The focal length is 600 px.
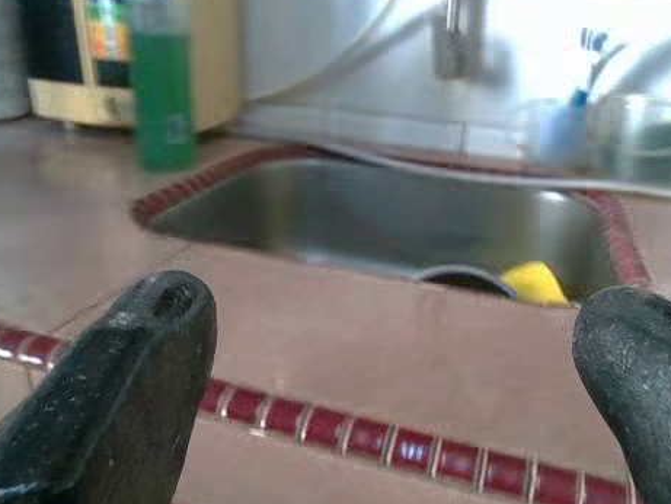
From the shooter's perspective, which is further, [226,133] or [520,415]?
[226,133]

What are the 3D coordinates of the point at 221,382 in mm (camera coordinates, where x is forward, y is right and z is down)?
(276, -53, 61)

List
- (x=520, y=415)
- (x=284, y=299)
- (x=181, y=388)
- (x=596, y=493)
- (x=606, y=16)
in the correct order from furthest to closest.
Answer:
(x=606, y=16) > (x=284, y=299) > (x=520, y=415) > (x=596, y=493) > (x=181, y=388)

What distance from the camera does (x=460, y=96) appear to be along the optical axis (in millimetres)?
733

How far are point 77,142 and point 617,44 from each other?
612 millimetres

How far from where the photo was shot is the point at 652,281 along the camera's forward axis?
1.324 feet

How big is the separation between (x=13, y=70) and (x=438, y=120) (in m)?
0.558

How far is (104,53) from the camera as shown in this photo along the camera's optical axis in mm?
669

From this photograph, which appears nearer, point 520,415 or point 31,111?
point 520,415

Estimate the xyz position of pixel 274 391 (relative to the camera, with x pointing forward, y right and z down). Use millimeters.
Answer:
(272, -28, 65)

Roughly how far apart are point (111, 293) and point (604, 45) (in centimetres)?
53.1

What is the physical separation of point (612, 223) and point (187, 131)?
42.5cm

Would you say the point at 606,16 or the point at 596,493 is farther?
the point at 606,16

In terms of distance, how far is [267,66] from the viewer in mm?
800

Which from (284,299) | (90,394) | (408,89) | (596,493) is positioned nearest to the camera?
(90,394)

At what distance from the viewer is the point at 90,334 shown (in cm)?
7.6

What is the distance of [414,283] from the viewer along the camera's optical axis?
384mm

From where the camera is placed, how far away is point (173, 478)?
86 millimetres

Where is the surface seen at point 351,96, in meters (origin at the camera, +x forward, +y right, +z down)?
(0.779, 0.021, -0.206)

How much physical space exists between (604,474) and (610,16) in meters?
0.588

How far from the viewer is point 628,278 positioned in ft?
1.383

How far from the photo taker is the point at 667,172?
58.1cm

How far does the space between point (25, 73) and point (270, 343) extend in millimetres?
678
